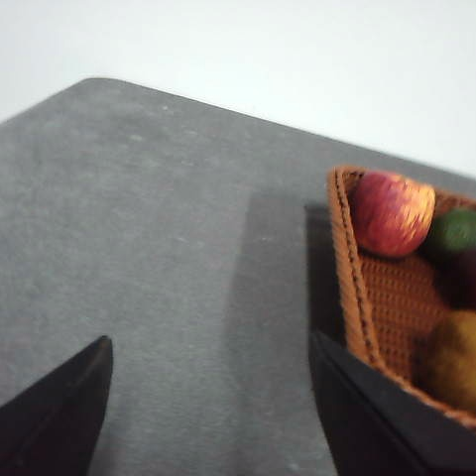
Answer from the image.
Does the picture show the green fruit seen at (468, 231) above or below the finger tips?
above

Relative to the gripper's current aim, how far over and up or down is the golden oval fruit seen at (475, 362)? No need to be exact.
0.15 m right and 0.08 m down

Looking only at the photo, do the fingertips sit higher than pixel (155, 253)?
no

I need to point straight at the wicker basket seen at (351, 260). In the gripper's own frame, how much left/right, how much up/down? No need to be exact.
0.09 m right and 0.05 m down

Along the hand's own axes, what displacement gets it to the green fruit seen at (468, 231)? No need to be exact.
0.22 m right, 0.06 m down and 0.26 m forward

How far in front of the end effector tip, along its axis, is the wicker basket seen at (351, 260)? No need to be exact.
0.17 m

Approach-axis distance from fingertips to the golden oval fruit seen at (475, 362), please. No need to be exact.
0.11 m

